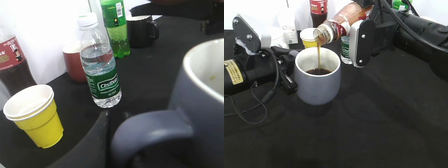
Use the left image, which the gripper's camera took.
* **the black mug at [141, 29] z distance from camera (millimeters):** 472
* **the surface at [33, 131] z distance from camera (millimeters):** 243
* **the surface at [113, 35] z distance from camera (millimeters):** 442
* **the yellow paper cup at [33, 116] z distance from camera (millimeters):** 226
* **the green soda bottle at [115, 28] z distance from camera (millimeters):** 431
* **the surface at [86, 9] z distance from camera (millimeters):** 471
